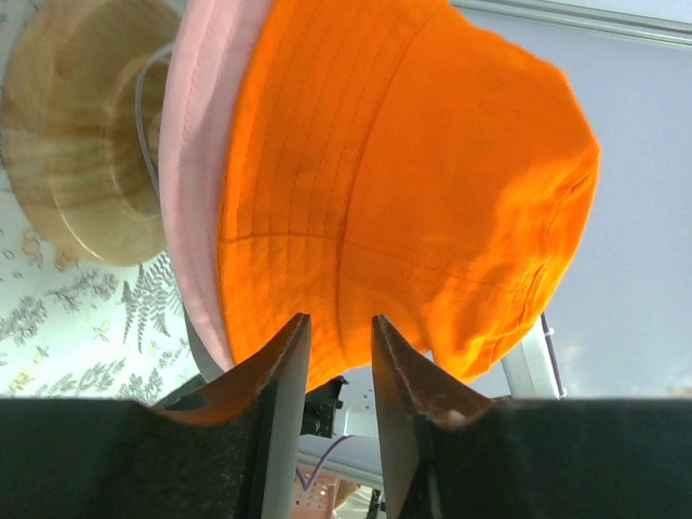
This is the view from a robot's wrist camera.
(1) Quick one: the wooden stand at (81, 140) nearer the lens than the spot at (274, 16)? Reply YES or NO.
Solution: NO
(2) Quick one: the spot at (279, 261) nearer the lens than the spot at (553, 304)? Reply YES or NO.
Solution: YES
(3) Quick one: the spot at (511, 111) nearer the lens than the spot at (169, 151)? Reply YES or NO.
Solution: NO
(4) Tell me the distance between the camera and the spot at (333, 276). (Unit: inches) Digits only.
Solution: 6.8
(5) Where along the depth axis is the spot at (387, 52), counting from the camera? (Unit: inches) Digits only.
Solution: 6.0
(6) Find the real distance, not the image one, between the wooden stand at (81, 140) and the spot at (553, 304). (Unit: inches) Digits only.
Solution: 35.0
(7) If you measured straight from the spot at (169, 151) to the spot at (333, 276) with a ruler, what would you get? (Unit: inches) Digits only.
Solution: 3.0
